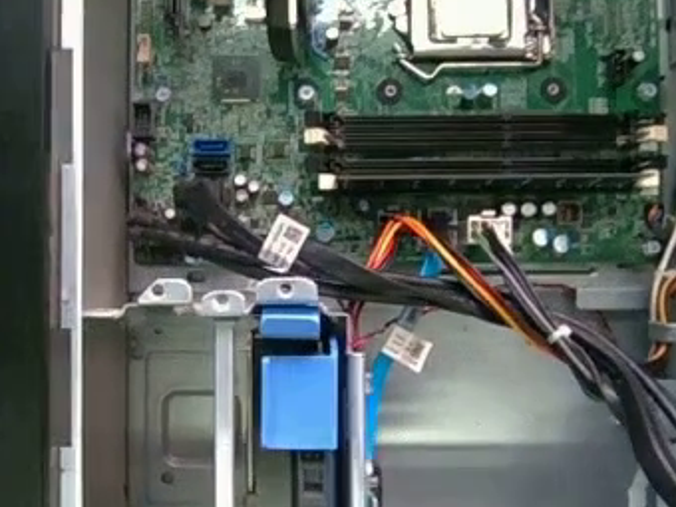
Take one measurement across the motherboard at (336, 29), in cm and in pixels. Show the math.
Physical span: about 24.4 cm
Opposite edges: (134, 29), (661, 29)
Apparent span = 661 - 134 = 527 px
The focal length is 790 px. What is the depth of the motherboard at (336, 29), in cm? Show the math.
Depth = focal length * physical span / apparent span = 790 * 24.4 / 527 = 36.6 cm
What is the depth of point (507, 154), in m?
0.355
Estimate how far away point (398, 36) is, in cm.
36.4
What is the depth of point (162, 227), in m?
0.326
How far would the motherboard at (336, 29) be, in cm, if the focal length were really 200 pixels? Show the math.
Depth = focal length * physical span / apparent span = 200 * 24.4 / 527 = 9.3 cm
